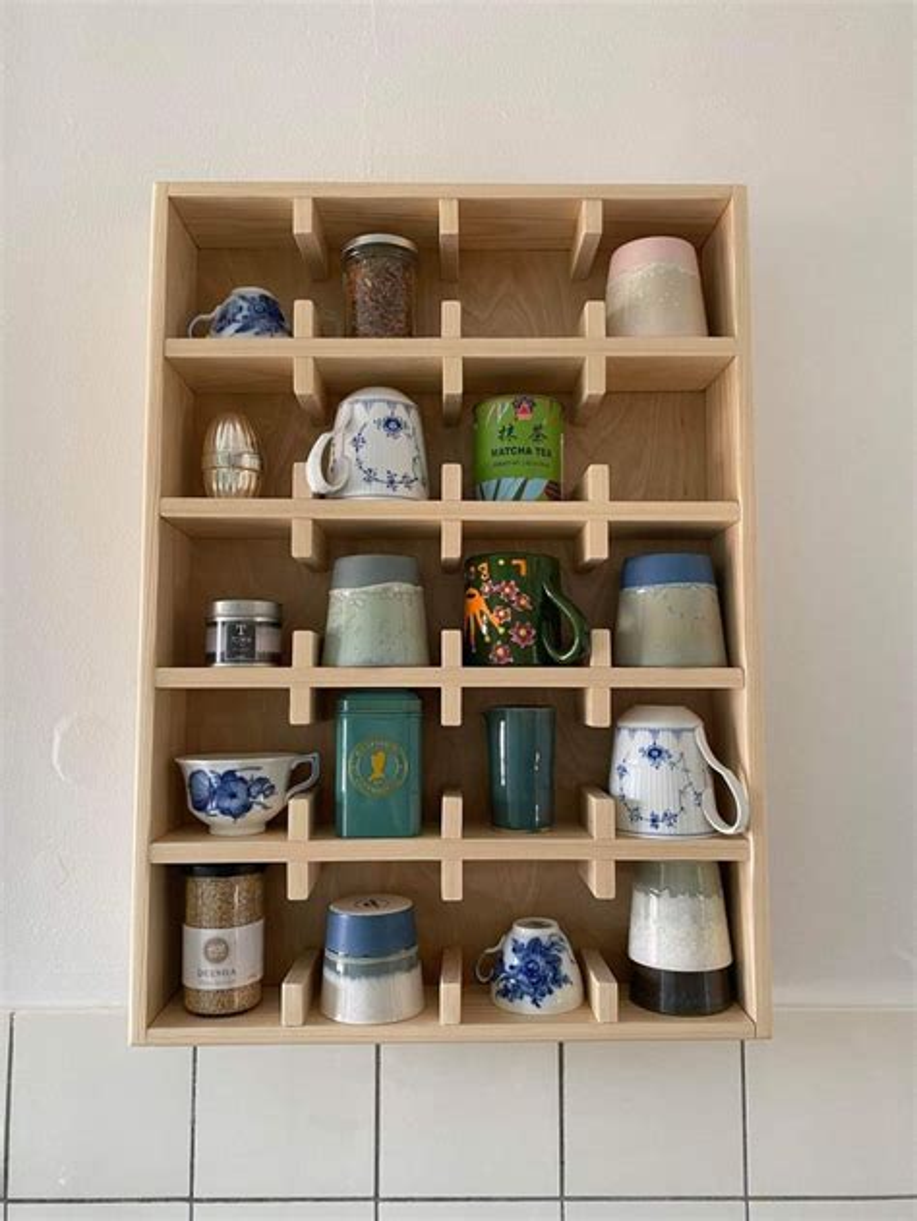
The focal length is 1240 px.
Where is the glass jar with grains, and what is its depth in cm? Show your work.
Pixel: (223, 939)
Endpoints: (219, 1014), (227, 865)
Apparent size = sqrt((227 - 219)**2 + (1014 - 865)**2) = 149 px
True size ~ 12.0 cm
Depth = focal length * true size / apparent size = 1240 * 12.0 / 149 = 99.9 cm
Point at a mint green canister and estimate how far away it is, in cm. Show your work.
Pixel: (378, 765)
Endpoints: (376, 838), (380, 691)
Apparent size = sqrt((380 - 376)**2 + (838 - 691)**2) = 147 px
True size ~ 11.8 cm
Depth = focal length * true size / apparent size = 1240 * 11.8 / 147 = 99.5 cm
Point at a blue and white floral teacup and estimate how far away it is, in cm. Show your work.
Pixel: (242, 790)
Endpoints: (188, 798), (318, 776)
Apparent size = sqrt((318 - 188)**2 + (798 - 776)**2) = 132 px
True size ~ 10.5 cm
Depth = focal length * true size / apparent size = 1240 * 10.5 / 132 = 98.6 cm
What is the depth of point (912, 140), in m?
1.16
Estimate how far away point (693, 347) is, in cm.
102.1
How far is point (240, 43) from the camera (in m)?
1.16
